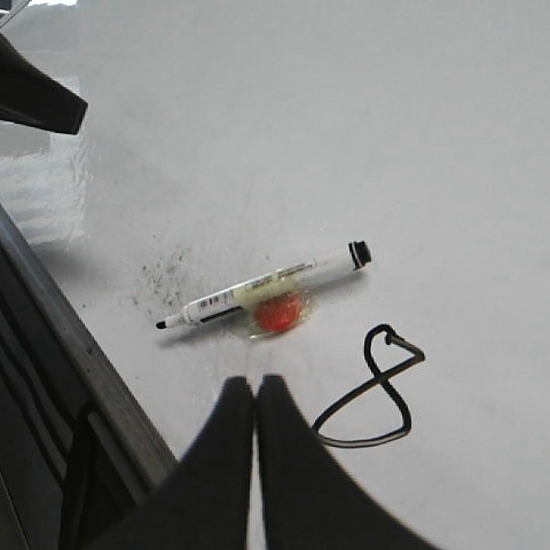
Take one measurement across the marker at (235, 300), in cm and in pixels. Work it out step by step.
Real span ≈ 13.6 cm
Edges: (159, 328), (369, 251)
Span in pixels = sqrt((369 - 159)^2 + (328 - 251)^2) = 224 px
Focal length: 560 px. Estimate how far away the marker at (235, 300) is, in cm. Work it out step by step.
Depth = focal length * real span / span in pixels = 560 * 13.6 / 224 = 34.0 cm
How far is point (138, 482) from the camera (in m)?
0.329
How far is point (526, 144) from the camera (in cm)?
30.6
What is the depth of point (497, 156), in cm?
31.2
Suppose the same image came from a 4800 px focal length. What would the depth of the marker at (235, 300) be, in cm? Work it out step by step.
Depth = focal length * real span / span in pixels = 4800 * 13.6 / 224 = 291.4 cm
